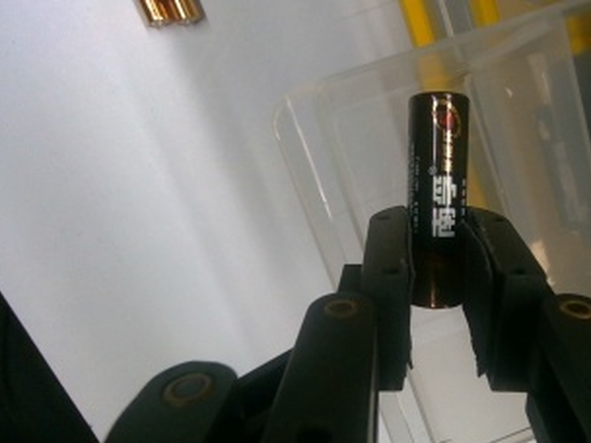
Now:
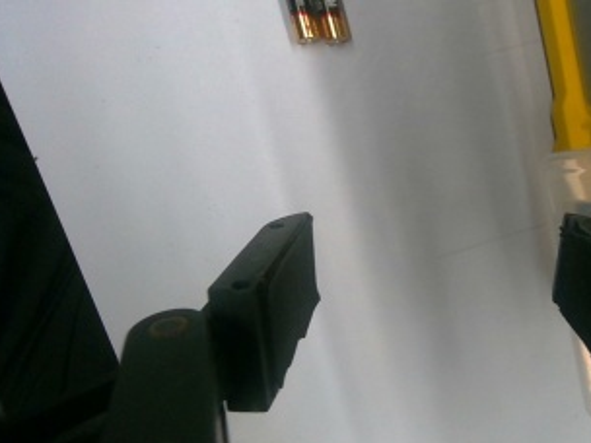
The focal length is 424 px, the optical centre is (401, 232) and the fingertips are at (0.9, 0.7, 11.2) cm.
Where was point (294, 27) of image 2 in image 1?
[143, 11]
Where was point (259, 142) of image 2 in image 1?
[131, 126]
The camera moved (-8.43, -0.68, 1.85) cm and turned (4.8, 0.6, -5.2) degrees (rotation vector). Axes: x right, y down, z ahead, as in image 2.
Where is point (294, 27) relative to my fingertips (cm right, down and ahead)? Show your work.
Same point in image 1: (143, 11)
Lens distortion: small
Corrected for the turn = (143, 11) rotated by (-4.8, -0.6, 5.2) degrees = (166, 32)
Shift in x = 166 - 294 = -128 px
Pixels from centre = 166 - 401 = -235 px
Depth = (focal length * move right - pixels from centre * move ahead) / shift = (424 * (-8.43) - (-235) * 1.85) / (-128) = (-3574.32 - (-434.75)) / (-128) = -3139.57 / (-128) = 24.5 cm
Right of the camera = (x - centre x) * depth / focal length = (294 - 401) * 24.5 / 424 = -6.2 cm
Down from the camera = (y - centre y) * depth / focal length = (27 - 232) * 24.5 / 424 = -11.8 cm
Offset = (right, down, depth) - fingertips = (-6.2, -11.8, 24.5) - (0.9, 0.7, 11.2) = (-7.1, -12.5, 13.3) cm
Between the fingers? no
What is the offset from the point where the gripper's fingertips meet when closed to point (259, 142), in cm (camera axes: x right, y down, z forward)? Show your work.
Same point in image 1: (131, 126)
Lens distortion: small
Corrected for the turn = (131, 126) rotated by (-4.8, -0.6, 5.2) degrees = (139, 139)
Shift in x = 139 - 259 = -120 px
Pixels from centre = 139 - 401 = -262 px
Depth = (focal length * move right - pixels from centre * move ahead) / shift = (424 * (-8.43) - (-262) * 1.85) / (-120) = (-3574.32 - (-484.7)) / (-120) = -3089.62 / (-120) = 25.7 cm
Right of the camera = (x - centre x) * depth / focal length = (259 - 401) * 25.7 / 424 = -8.6 cm
Down from the camera = (y - centre y) * depth / focal length = (142 - 232) * 25.7 / 424 = -5.5 cm
Offset = (right, down, depth) - fingertips = (-8.6, -5.5, 25.7) - (0.9, 0.7, 11.2) = (-9.5, -6.2, 14.5) cm
Between the fingers? no
